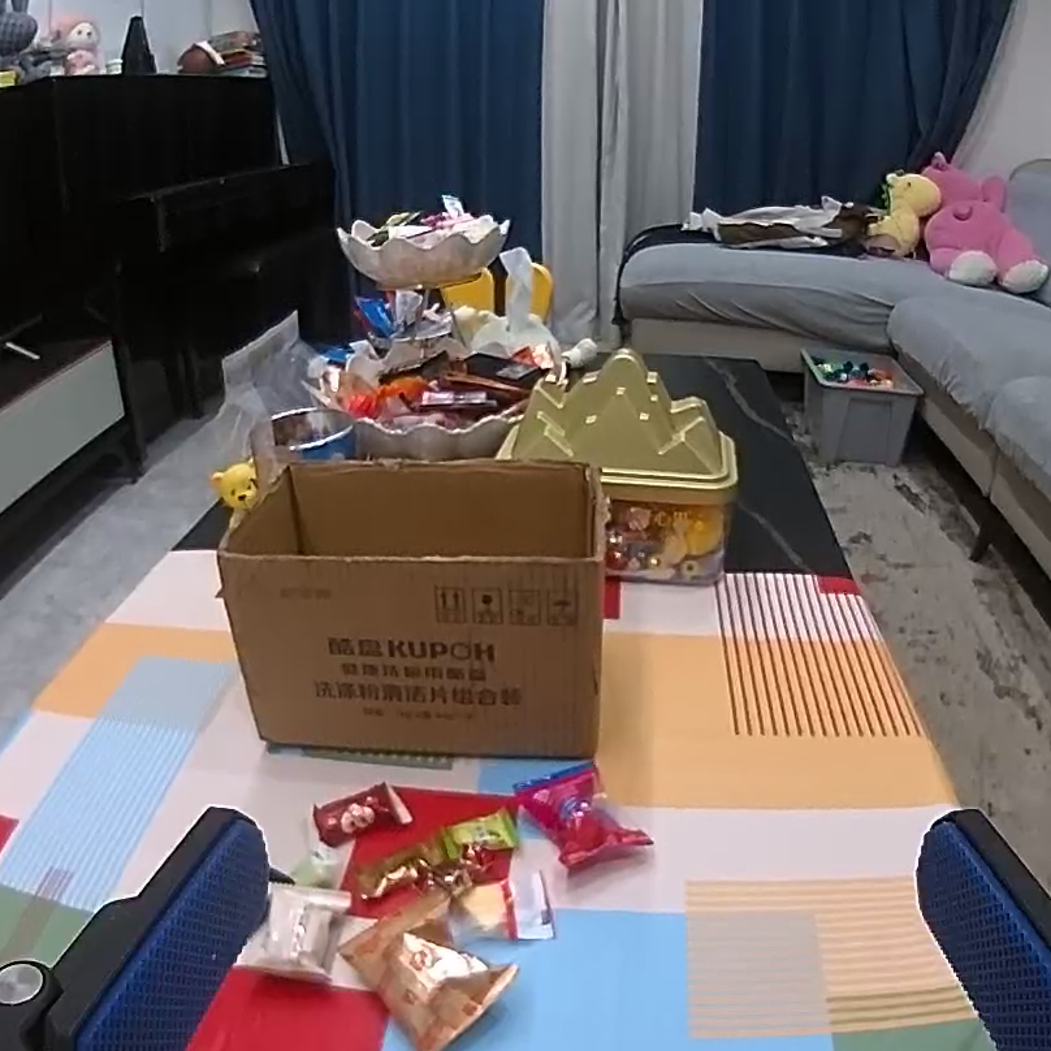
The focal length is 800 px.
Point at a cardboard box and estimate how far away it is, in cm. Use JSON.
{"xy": [411, 610], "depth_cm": 45.0}
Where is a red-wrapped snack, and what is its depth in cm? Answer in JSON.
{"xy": [563, 804], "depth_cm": 44.7}
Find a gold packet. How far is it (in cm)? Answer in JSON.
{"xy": [433, 986], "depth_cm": 33.9}
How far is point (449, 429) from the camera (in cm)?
73.9
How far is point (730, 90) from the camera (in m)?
2.438
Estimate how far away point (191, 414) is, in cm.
225.1
